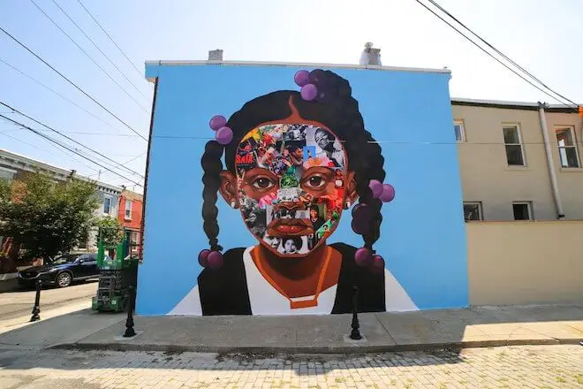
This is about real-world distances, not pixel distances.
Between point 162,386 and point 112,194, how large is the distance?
2672 centimetres

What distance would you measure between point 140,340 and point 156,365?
1206 mm

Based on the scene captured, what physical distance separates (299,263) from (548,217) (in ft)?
30.9

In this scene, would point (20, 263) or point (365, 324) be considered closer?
point (365, 324)

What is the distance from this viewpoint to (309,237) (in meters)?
8.53

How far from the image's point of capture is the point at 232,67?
30.0 ft

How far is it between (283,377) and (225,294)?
385 cm

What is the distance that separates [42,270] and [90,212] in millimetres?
4145

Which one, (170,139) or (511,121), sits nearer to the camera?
(170,139)

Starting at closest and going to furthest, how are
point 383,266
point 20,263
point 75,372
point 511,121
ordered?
point 75,372, point 383,266, point 511,121, point 20,263

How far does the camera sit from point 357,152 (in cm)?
898

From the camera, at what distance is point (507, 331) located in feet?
22.0

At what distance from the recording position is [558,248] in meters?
9.09

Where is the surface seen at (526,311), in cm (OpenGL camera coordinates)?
(618, -308, -816)

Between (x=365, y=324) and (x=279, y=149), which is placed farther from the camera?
(x=279, y=149)

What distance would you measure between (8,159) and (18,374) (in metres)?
17.8

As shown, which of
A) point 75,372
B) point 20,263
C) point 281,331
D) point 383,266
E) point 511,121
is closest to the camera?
point 75,372

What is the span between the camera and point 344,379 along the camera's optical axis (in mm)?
4715

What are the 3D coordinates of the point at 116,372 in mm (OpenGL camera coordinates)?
(-2869, -2912, -5070)

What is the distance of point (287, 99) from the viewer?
9.06m

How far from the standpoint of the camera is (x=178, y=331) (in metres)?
6.94

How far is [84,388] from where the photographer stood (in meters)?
4.49

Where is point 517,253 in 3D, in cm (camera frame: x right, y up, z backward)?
(649, -169, -891)
